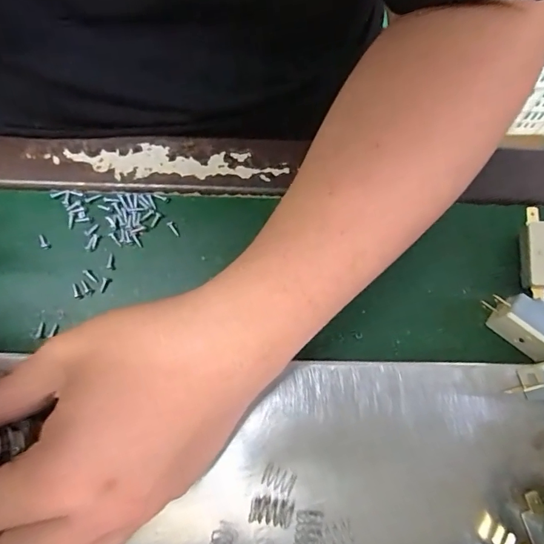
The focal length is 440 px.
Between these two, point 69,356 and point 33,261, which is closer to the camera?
point 69,356

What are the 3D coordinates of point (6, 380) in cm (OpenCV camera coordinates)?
(-10.9, 4.6, 18.9)

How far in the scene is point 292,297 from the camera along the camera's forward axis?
0.186m

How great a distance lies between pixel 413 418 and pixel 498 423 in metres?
0.045

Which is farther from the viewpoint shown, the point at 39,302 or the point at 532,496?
the point at 39,302

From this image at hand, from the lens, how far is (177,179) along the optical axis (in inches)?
11.11

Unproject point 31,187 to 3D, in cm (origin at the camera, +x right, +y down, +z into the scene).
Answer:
(-14.7, -5.1, 28.8)

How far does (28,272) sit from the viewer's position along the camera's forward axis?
27.3 centimetres

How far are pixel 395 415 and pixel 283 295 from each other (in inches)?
3.73

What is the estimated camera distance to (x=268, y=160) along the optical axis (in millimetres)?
279

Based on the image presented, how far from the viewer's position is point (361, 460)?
8.51 inches

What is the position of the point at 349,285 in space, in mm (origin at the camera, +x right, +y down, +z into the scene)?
(38, 7, 206)

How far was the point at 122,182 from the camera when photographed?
0.926 ft

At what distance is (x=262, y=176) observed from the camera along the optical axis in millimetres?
279

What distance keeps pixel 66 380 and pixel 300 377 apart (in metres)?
0.109

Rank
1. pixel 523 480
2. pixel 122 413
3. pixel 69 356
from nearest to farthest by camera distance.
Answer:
1. pixel 122 413
2. pixel 69 356
3. pixel 523 480

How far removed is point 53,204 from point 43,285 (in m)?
0.051

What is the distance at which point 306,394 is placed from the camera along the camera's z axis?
22.5 centimetres

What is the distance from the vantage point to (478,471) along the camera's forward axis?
217mm

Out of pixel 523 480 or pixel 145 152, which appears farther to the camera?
pixel 145 152

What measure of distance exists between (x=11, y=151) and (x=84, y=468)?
0.724 ft

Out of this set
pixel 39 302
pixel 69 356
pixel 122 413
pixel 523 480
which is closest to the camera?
pixel 122 413

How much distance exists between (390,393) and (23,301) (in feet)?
0.711
